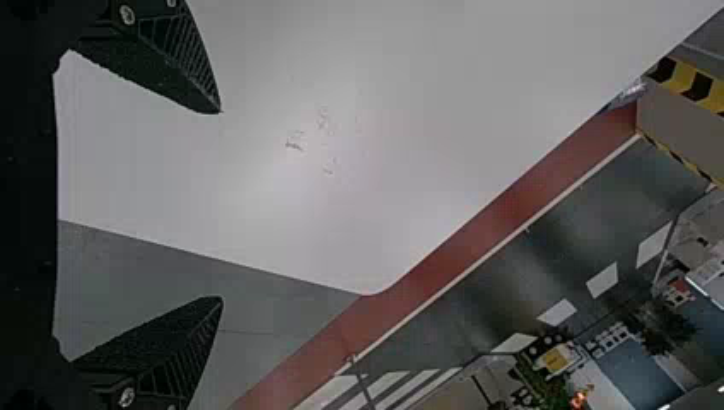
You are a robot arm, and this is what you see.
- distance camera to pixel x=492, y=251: 3.0 m.
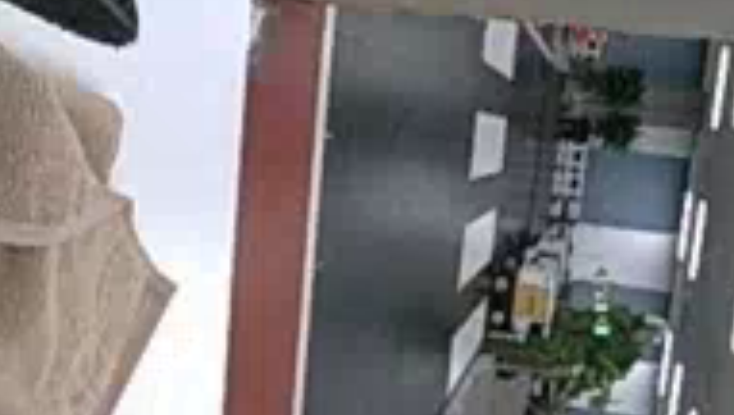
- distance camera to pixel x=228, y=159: 0.6 m.
